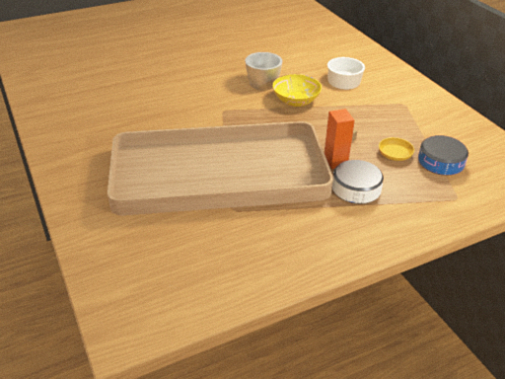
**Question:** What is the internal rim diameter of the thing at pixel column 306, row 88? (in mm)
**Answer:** 100

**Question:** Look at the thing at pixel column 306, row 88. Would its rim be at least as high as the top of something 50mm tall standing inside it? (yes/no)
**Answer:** no

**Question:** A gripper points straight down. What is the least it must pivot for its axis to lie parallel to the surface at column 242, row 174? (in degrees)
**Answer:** 90

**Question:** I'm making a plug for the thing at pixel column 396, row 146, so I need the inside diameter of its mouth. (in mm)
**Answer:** 63

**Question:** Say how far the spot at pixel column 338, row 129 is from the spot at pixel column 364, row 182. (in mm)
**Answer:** 102

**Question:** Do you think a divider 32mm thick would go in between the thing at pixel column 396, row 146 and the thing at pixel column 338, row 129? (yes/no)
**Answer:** yes

